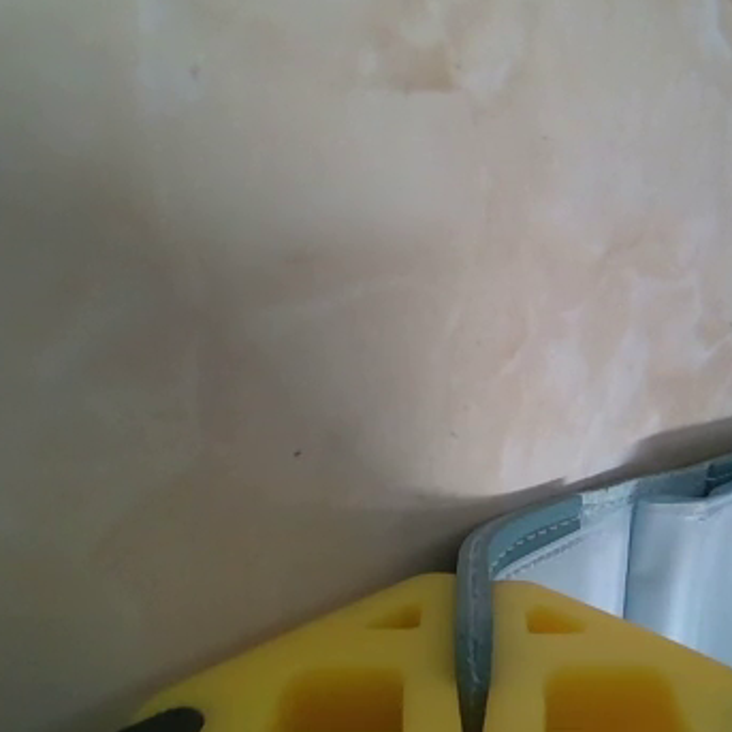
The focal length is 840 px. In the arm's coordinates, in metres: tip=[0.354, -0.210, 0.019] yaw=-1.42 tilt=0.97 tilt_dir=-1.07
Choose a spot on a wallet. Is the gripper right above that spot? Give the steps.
Wallet: at (688, 551)
Where the gripper would land: (424, 601)
Offset right in the picture ≈ 0.054 m
Offset up in the picture ≈ -0.011 m, after correcting for the viewing angle (in raw pixels, the point is above the landing spot)
Picture right, in the arm's axes = (cos(yaw), sin(yaw)) = (cos(-1.42), sin(-1.42)) = (0.150, -0.989)
Picture up, in the arm's axes = (-sin(yaw), cos(yaw)) = (0.989, 0.150)
Move = offset right × picture right + offset up × picture up = 0.054 × (0.150, -0.989) + (-0.011) × (0.989, 0.150) = (-0.003, -0.055) m
Target = tip + move = (0.354, -0.210) + (-0.003, -0.055) = (0.351, -0.265) m
Length of the move = √((-0.003)² + (-0.055)²) = 0.055 m
Lined up (within 0.02 m)? 0.055 ≥ 0.02, so no
